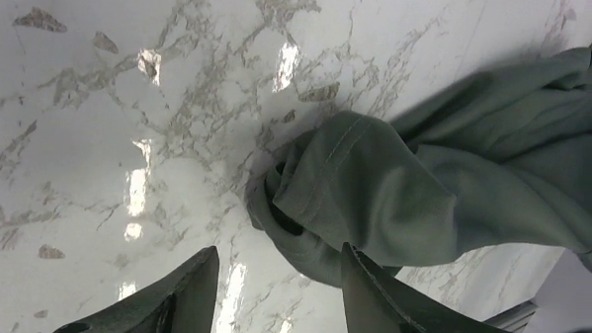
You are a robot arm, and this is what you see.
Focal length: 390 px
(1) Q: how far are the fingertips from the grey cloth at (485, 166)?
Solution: Around 7.9 in to the grey cloth.
